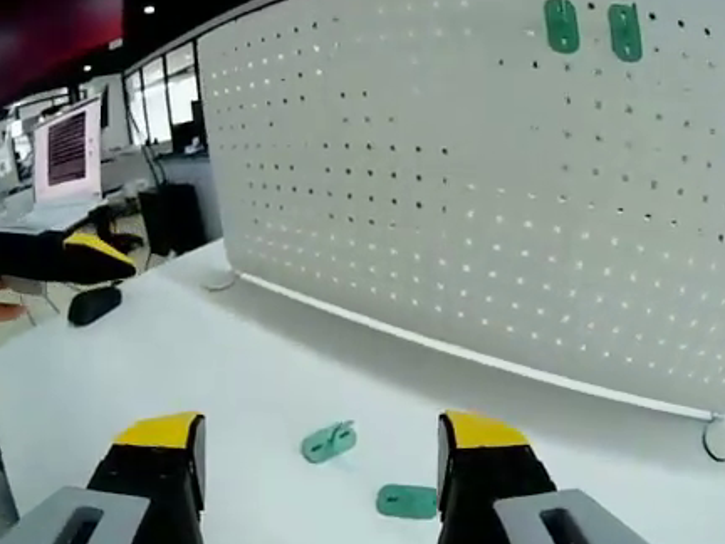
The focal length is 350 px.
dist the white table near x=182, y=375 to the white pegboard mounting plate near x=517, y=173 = 37.6 centimetres
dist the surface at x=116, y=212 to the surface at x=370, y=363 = 458.6 centimetres
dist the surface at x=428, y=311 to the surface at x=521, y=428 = 15.3 centimetres
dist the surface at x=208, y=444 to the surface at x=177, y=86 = 559.4 centimetres
